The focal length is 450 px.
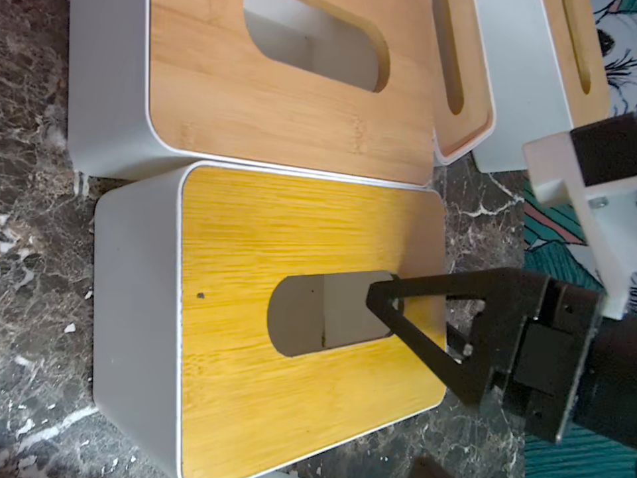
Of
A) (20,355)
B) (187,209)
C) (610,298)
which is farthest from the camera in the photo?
(610,298)

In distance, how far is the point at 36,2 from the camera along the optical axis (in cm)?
20.6

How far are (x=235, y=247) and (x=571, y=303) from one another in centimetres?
14.8

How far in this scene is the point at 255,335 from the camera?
0.662ft

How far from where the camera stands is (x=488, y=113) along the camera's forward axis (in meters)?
0.49

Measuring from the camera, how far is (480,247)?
24.10 inches

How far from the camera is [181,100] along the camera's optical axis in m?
0.17

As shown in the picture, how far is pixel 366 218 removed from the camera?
259 mm

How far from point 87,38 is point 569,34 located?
0.51m

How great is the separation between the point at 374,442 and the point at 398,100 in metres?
0.29

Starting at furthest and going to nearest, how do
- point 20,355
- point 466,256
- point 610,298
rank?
point 466,256 → point 610,298 → point 20,355

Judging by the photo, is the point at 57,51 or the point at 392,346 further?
the point at 392,346

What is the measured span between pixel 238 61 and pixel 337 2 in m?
0.08

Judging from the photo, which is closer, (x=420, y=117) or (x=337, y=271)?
(x=337, y=271)

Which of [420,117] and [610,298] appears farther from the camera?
[420,117]

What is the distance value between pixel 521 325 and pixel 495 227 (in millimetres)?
427

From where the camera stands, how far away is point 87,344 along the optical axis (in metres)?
0.23

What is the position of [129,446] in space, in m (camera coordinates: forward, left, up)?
(0.248, 0.111, -0.117)

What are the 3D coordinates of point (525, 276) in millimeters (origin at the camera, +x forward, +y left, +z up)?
(238, -87, -15)

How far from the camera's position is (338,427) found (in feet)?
0.81

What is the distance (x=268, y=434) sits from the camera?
0.21 metres

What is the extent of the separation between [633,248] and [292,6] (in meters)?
0.18

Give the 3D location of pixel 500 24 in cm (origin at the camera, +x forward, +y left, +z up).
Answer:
(49.2, -16.1, 19.1)
